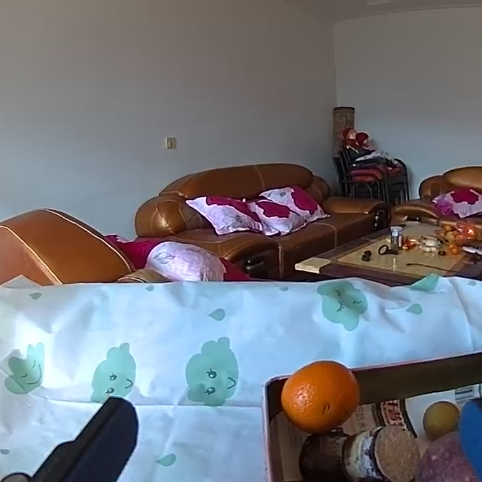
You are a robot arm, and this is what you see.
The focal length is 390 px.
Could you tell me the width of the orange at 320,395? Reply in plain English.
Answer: My estimate is 46mm.
